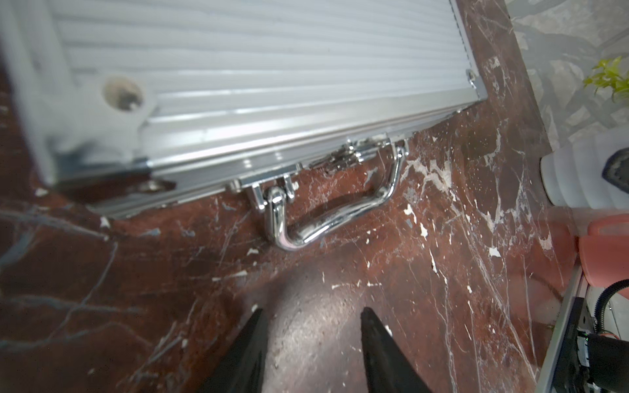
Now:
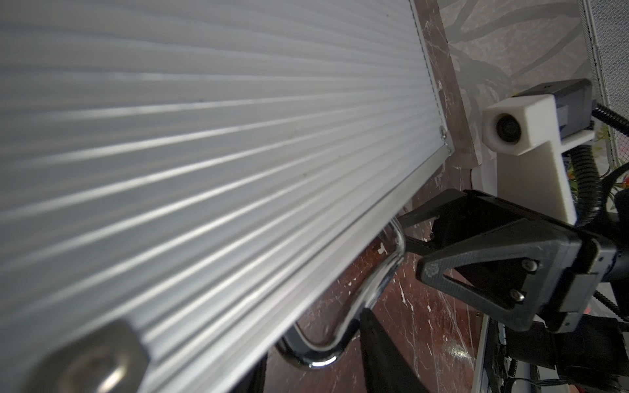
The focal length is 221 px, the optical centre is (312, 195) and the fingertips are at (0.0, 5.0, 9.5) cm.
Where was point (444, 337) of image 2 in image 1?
[490, 327]
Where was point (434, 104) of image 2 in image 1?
[462, 47]
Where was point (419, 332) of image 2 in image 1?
[454, 309]
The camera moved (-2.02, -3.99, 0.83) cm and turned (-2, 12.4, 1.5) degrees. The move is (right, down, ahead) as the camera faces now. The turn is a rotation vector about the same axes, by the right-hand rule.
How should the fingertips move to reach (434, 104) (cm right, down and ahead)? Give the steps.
Same point in image 1: (462, 47)
Lens distortion: small
With the camera's turn undone = (462, 47) rotated by (2, -12.4, -1.5) degrees = (399, 50)
Parallax in y = 50 - 104 = -54 px
Pixels from centre = 50 - 195 = -145 px
Depth = (focal length * move down - pixels from centre * move ahead) / parallax = (221 * (-3.99) - (-145) * 0.83) / (-54) = (-881.79 - (-120.35)) / (-54) = -761.44 / (-54) = 14.1 cm
Right of the camera ~ 7.8 cm
Down from the camera ~ -5.4 cm
From the fingertips = (right, down, depth) - fingertips = (7.8, -5.4, 14.1) - (0.0, 5.0, 9.5) = (7.8, -10.4, 4.6) cm
Between the fingers? no
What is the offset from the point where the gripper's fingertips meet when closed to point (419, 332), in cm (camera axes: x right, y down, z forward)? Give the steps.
Same point in image 1: (454, 309)
Lens distortion: small
With the camera's turn undone = (454, 309) rotated by (2, -12.4, -1.5) degrees = (395, 286)
Parallax in y = 286 - 332 = -46 px
Pixels from centre = 286 - 195 = 91 px
Depth = (focal length * move down - pixels from centre * move ahead) / parallax = (221 * (-3.99) - 91 * 0.83) / (-46) = (-881.79 - 75.53) / (-46) = -957.32 / (-46) = 20.8 cm
Right of the camera ~ 10.1 cm
Down from the camera ~ 12.1 cm
From the fingertips = (right, down, depth) - fingertips = (10.1, 12.1, 20.8) - (0.0, 5.0, 9.5) = (10.1, 7.1, 11.3) cm
Between the fingers? no
